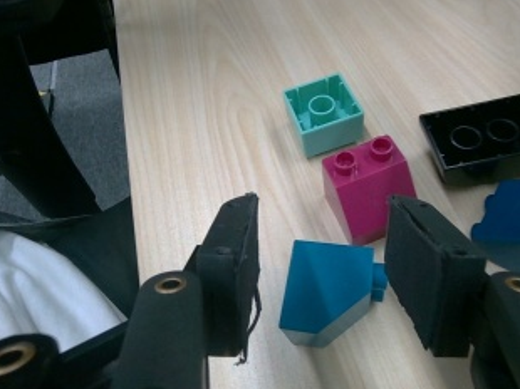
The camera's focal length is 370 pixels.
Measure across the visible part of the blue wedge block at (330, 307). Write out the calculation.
Actual span ≈ 3.8 cm
Edges: (326, 345), (339, 245)
Apparent span = √((339 − 326)² + (345 − 245)²) = 101 px
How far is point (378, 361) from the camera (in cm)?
13.7
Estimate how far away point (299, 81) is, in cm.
22.1
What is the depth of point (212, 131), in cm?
21.0
